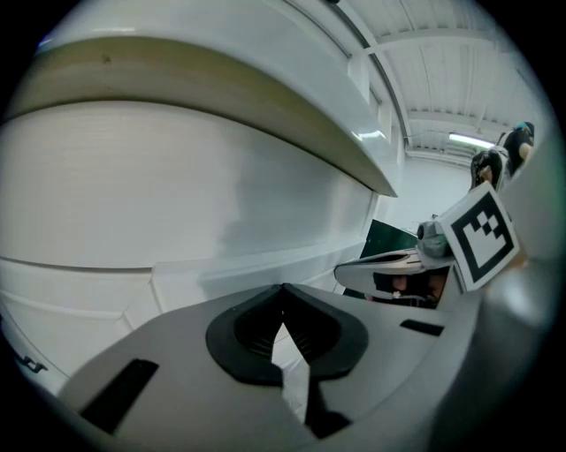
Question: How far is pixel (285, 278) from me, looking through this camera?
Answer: Roughly 11.7 centimeters.

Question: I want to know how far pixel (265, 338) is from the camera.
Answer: I'd estimate 7.5 centimeters.

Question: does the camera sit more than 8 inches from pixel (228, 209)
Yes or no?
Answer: no

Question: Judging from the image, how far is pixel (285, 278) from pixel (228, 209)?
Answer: About 7.8 centimeters apart.

